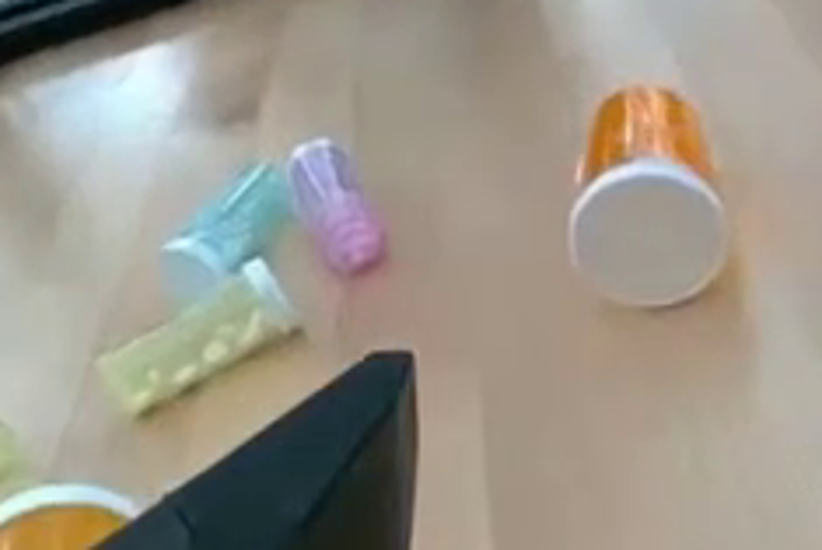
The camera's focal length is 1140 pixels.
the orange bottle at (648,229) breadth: 4 centimeters.
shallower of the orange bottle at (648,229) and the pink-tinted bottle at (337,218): The orange bottle.
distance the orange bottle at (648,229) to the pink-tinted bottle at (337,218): 13 centimeters.
